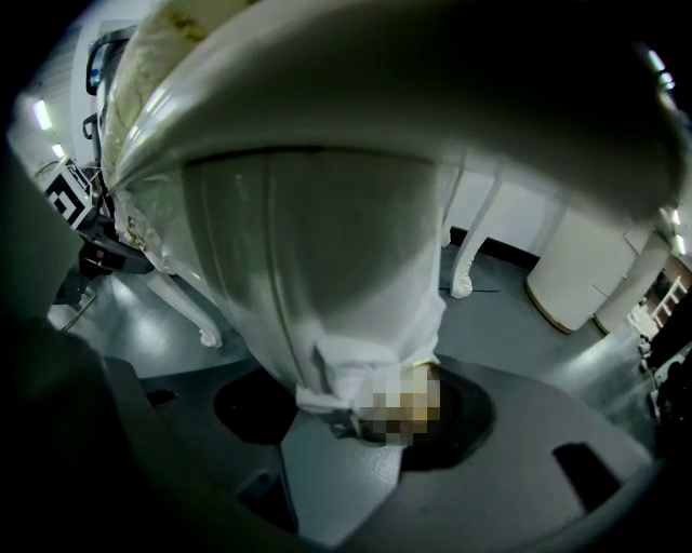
Camera distance of the surface at <451, 339> (cm)?
Answer:
44.6
Camera distance of the surface at <494, 324> (cm)?
Answer:
46.9
Camera distance of the surface at <464, 214> (cm)?
Answer:
49.9
Camera distance of the surface at <480, 309> (cm)?
Answer:
50.8
Camera distance of the surface at <468, 348> (cm)?
Answer:
41.9
Camera distance of the surface at <217, 356> (cm)?
Answer:
34.4
